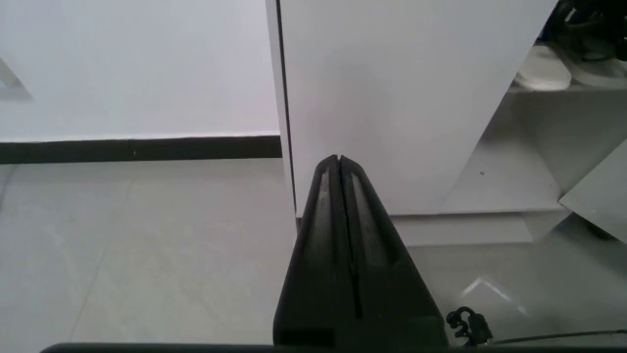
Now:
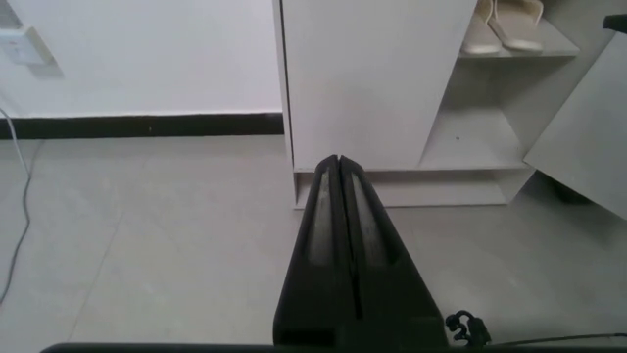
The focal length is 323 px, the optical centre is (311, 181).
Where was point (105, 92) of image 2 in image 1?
[81, 114]
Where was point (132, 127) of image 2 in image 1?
[115, 151]
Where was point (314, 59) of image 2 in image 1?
[320, 103]
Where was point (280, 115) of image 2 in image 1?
[278, 136]
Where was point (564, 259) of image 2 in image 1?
[604, 313]
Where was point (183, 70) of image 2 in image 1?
[169, 90]
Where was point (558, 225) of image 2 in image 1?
[595, 269]
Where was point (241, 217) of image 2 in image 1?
[235, 259]
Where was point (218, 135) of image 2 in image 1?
[211, 159]
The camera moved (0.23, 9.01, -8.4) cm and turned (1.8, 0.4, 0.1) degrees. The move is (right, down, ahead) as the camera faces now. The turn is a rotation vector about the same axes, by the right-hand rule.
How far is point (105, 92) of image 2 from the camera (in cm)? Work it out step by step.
Same point in image 1: (81, 114)
Lens distortion: small
With the camera's turn undone = (81, 114) rotated by (-1.8, -0.4, -0.1) degrees = (79, 125)
Parallax in y = 125 - 92 = 33 px
Pixels from centre = 125 - 181 = -56 px
Depth = (focal length · move down - pixels from centre · move ahead) / parallax = (323 · 9.01 - (-56) · (-8.4)) / 33 = (2910.23 - 470.4) / 33 = 2439.83 / 33 = 73.9 cm
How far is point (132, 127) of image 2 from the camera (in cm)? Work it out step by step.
Same point in image 1: (115, 151)
Lens distortion: small
With the camera's turn undone = (115, 151) rotated by (-1.8, -0.4, -0.1) degrees = (112, 161)
Parallax in y = 161 - 127 = 34 px
Pixels from centre = 161 - 181 = -20 px
Depth = (focal length · move down - pixels from centre · move ahead) / parallax = (323 · 9.01 - (-20) · (-8.4)) / 34 = (2910.23 - 168) / 34 = 2742.23 / 34 = 80.7 cm
